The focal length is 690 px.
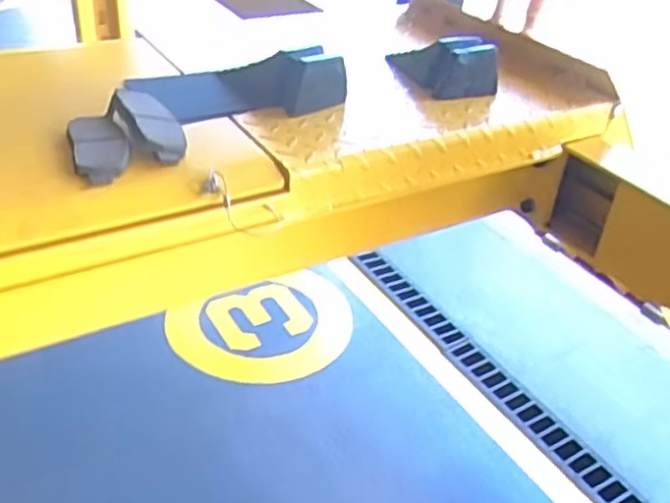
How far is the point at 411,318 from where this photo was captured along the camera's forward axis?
2355mm

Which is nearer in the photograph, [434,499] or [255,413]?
[434,499]

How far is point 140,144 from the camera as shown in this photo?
732mm

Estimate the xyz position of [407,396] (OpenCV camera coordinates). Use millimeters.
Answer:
(214, 429, 2049)

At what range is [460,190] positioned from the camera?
106.7cm

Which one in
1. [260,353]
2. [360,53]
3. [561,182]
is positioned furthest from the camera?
[260,353]

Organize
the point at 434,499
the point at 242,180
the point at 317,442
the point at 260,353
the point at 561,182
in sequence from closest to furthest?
the point at 242,180 < the point at 561,182 < the point at 434,499 < the point at 317,442 < the point at 260,353

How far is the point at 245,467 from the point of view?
188.2 cm

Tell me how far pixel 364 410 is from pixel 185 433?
51.7 centimetres

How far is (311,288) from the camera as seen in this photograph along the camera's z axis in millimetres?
2438

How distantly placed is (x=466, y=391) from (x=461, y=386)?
2.2 centimetres

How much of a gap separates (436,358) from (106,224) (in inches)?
65.43

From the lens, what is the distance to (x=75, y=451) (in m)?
1.807

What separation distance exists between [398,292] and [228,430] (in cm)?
82.1

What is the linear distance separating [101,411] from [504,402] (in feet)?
3.742

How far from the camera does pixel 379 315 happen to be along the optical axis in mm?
2370

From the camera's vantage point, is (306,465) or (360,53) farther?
(306,465)

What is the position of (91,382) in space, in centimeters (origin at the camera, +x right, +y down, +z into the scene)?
(-67.4, 36.4, 191.9)

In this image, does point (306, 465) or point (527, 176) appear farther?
point (306, 465)

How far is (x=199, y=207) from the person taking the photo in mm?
693

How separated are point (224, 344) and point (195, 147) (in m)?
1.534

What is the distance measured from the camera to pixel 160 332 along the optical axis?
212.8cm

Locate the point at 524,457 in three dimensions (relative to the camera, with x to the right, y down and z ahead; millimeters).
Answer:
(526, 573, 1927)
